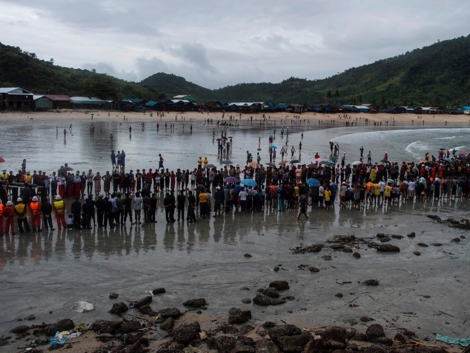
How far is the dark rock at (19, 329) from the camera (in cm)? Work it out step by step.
Edge pixels: (10, 332), (29, 327)
True size ≈ 37.3 cm
Apparent size = √((29 − 10)² + (332 − 327)²) = 20 px
Focal length ≈ 410 px
Distance from the camera = focal length × true size / apparent size = 410 × 37.3 / 20 = 764.6 cm
